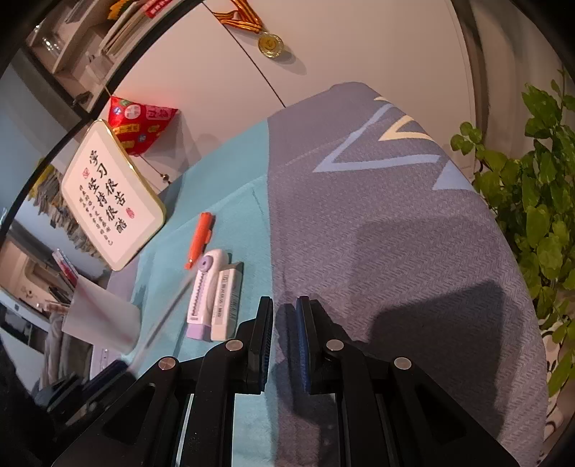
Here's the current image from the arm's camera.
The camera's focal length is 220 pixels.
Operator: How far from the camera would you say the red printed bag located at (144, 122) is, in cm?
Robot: Roughly 39.5 centimeters.
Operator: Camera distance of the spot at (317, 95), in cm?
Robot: Close to 29.6 centimeters.
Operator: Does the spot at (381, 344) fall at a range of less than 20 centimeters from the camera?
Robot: yes
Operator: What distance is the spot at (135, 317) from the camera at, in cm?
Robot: Estimated at 21.9 centimeters.
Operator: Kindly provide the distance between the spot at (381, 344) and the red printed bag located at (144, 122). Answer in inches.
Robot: Just about 23.7 inches.
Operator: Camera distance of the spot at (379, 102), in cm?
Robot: Maybe 19.8 centimeters.
